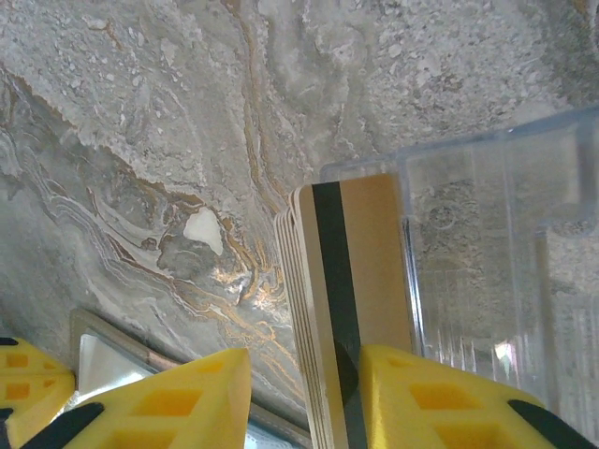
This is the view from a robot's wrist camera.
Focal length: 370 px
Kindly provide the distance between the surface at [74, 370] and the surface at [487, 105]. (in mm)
about 249mm
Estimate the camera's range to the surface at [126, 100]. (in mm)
about 163mm
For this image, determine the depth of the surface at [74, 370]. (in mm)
about 214mm
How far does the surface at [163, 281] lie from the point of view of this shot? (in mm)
about 175mm
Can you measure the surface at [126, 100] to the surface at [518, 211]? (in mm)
about 163mm
